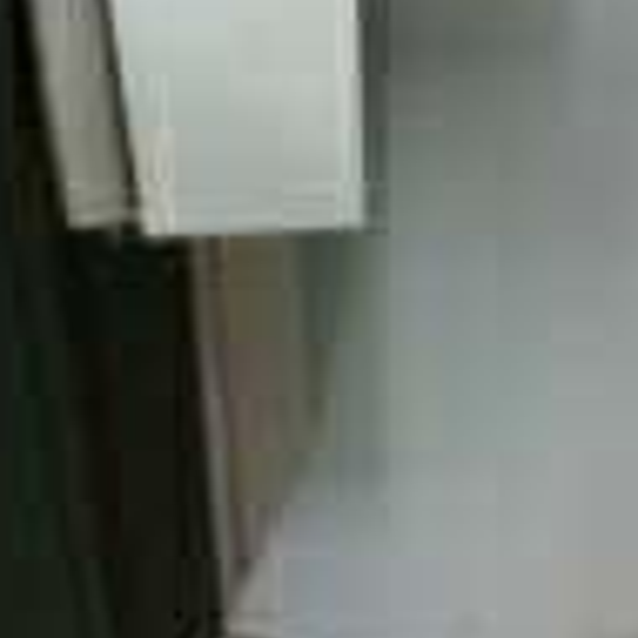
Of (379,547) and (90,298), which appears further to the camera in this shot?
(379,547)

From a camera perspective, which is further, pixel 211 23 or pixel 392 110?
pixel 392 110

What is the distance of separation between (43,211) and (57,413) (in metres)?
0.032

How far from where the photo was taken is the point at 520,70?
9.06 inches

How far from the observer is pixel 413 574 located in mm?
291

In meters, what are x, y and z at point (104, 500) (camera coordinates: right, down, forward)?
(-0.034, 0.029, 0.163)

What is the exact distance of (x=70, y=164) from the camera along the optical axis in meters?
0.141

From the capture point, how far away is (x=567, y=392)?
10.09 inches

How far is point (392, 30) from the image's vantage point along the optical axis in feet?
0.770

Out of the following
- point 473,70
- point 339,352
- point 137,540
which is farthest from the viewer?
point 339,352

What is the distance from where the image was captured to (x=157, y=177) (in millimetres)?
137

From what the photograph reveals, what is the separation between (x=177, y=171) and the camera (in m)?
0.137

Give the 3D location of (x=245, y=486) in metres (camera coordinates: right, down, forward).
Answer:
(-0.016, 0.038, 0.226)

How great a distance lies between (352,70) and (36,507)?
8.5 centimetres

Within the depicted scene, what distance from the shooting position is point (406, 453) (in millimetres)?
276

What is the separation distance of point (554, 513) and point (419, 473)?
0.037 meters

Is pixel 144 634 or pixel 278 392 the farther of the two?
pixel 278 392

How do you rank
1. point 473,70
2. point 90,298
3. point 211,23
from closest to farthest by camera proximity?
point 211,23 → point 90,298 → point 473,70

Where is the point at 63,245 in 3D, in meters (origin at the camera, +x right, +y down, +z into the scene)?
(-0.036, -0.010, 0.146)

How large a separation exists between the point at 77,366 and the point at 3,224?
0.023 meters

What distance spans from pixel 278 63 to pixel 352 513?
0.597ft

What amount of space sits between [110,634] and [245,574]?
6.1cm

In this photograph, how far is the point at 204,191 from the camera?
5.43 inches
